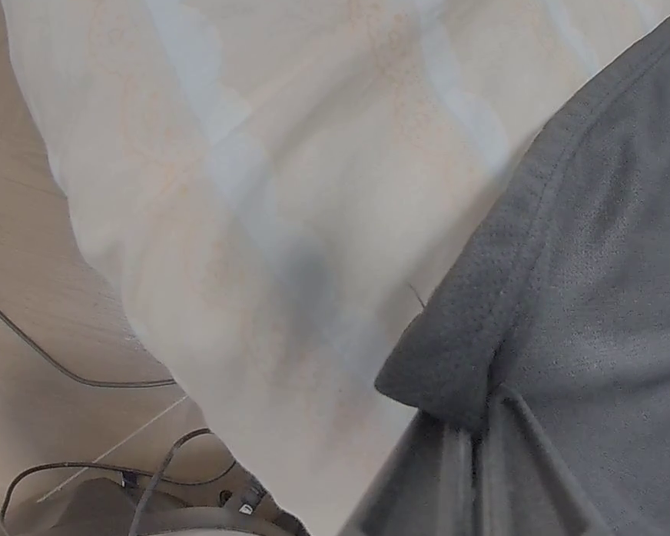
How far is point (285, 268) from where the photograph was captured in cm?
11.3

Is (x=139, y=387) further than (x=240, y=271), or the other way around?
(x=139, y=387)

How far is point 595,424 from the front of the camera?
0.412 feet

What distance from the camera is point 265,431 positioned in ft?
0.398

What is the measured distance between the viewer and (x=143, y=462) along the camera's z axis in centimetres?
49.3

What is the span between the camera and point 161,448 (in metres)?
0.498

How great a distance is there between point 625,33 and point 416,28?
0.128m

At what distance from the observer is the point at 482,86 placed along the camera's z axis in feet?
0.409

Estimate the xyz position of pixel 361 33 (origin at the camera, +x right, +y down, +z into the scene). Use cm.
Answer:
(0.5, -7.4, 11.5)

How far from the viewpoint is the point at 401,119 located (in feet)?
0.387

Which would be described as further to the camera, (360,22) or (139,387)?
(139,387)

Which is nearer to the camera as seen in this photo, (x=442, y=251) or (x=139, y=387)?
(x=442, y=251)

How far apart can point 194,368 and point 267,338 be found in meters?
0.024

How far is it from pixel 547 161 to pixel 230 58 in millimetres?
106

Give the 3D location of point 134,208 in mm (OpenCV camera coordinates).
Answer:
(-56, -14, 111)

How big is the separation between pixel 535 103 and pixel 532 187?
0.142 feet

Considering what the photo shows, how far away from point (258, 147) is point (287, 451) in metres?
0.088

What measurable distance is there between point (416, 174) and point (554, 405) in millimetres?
92

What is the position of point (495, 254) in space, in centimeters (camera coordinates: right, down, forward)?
(4.3, -0.3, 10.3)

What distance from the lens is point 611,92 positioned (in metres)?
0.130

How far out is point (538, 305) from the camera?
0.120 m
